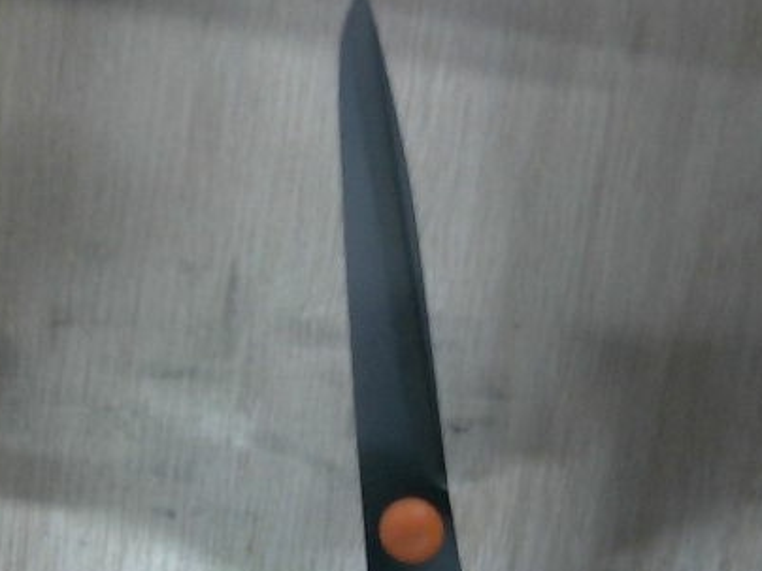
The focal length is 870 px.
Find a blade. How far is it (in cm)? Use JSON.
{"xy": [398, 432], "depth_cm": 14.1}
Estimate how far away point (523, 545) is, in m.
0.19
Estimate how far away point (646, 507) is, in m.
0.19
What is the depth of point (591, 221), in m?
0.18
